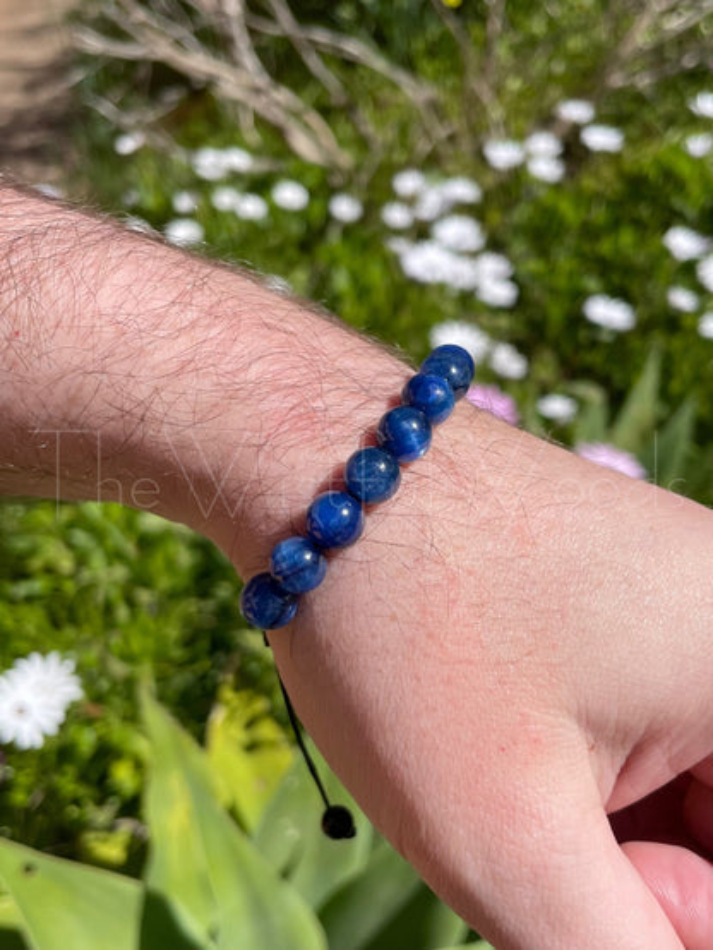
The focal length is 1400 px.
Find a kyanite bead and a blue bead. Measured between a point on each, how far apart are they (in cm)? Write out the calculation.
Kyanite bead: at (372, 475), depth ≈ 24.7 cm
Blue bead: at (335, 520), depth ≈ 24.4 cm
Offset in the image plane ≈ 1.0 cm
Depth offset = 24.7 - 24.4 = 0.3 cm
Total distance = sqrt(offset in the image plane^2 + depth offset^2) = sqrt(1.0^2 + 0.3^2) = 1.0 cm
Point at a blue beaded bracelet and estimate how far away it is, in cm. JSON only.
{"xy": [350, 517], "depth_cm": 24.5}
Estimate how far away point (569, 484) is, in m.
0.260
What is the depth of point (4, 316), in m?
0.277
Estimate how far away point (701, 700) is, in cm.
24.4
